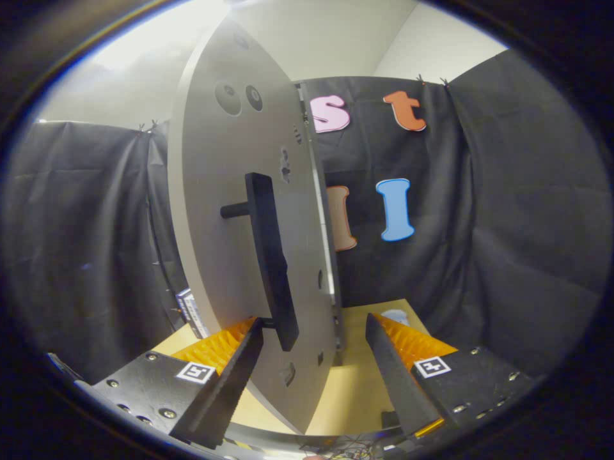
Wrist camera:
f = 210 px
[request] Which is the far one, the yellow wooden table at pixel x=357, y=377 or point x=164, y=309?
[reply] point x=164, y=309
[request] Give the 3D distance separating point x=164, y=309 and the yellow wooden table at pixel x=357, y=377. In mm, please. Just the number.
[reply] 1189
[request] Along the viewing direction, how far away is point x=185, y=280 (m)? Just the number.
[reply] 1.015
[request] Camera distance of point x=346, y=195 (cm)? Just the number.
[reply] 91.5
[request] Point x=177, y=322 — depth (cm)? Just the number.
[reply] 102.6
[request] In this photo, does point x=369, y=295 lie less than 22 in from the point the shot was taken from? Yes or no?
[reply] No.
